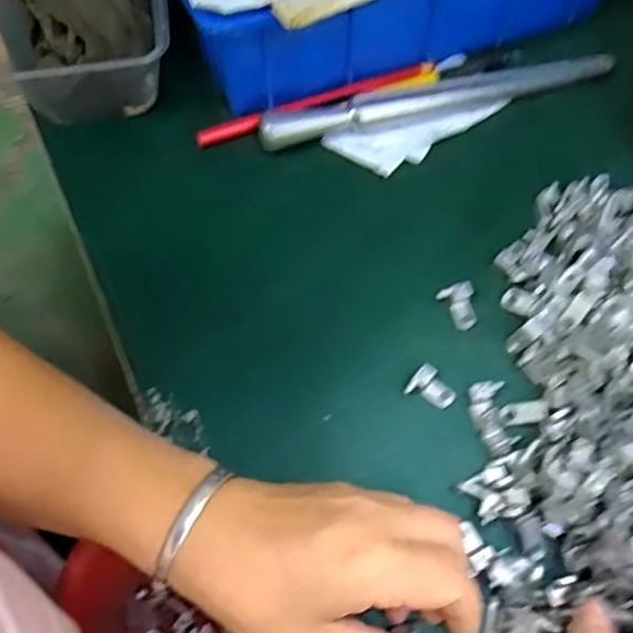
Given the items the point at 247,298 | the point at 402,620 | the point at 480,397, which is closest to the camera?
the point at 402,620

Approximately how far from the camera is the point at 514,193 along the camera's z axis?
405 mm

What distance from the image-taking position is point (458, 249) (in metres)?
0.392

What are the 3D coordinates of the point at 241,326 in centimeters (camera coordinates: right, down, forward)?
(-4.3, 0.6, 37.3)

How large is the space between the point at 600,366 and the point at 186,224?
25.0 cm

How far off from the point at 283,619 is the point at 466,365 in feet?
0.559

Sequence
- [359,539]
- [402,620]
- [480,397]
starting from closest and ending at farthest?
[359,539]
[402,620]
[480,397]

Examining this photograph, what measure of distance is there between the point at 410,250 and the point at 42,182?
3.710 feet

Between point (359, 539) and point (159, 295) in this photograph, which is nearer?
point (359, 539)

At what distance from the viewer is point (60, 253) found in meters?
1.198

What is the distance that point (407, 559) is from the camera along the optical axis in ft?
0.815

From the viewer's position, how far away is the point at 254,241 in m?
0.398

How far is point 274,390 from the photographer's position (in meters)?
0.355

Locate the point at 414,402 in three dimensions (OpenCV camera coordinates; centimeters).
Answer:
(5.2, 4.6, 34.7)

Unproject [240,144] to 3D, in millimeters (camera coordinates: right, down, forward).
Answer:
(-48, -110, 416)

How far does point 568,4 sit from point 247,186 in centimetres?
24.8

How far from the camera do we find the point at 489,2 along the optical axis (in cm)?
41.4

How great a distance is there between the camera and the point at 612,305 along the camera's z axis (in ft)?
1.107

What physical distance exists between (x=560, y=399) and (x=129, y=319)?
24.4 centimetres

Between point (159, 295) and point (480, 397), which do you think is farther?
point (159, 295)

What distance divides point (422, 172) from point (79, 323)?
795mm

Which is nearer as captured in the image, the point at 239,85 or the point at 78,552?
the point at 78,552

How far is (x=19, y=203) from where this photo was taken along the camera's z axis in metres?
1.335
